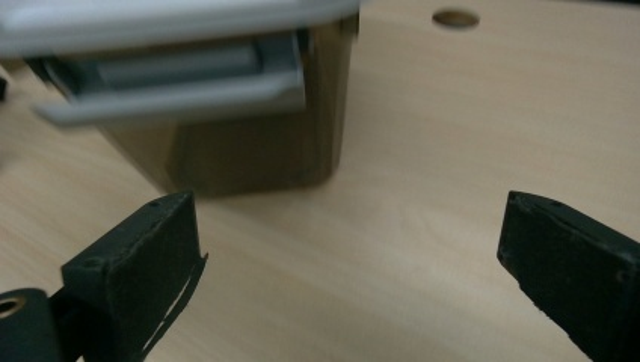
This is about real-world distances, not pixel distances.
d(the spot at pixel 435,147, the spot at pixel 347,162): 7 centimetres.
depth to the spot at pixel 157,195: 24 centimetres.
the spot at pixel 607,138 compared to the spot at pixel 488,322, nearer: The spot at pixel 488,322.
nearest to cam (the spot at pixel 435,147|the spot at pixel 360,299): The spot at pixel 360,299.
